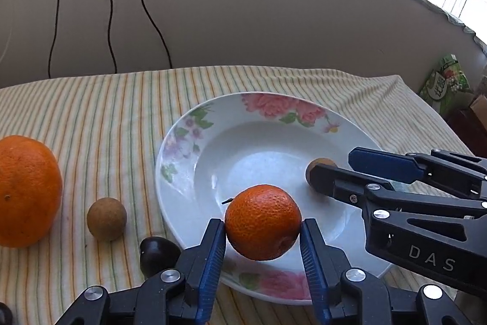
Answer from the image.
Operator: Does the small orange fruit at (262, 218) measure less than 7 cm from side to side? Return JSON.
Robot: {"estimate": true}
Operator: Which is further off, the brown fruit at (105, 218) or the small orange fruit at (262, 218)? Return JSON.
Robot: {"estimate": "brown fruit"}
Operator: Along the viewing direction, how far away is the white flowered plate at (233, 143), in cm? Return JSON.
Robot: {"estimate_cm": 20.1}
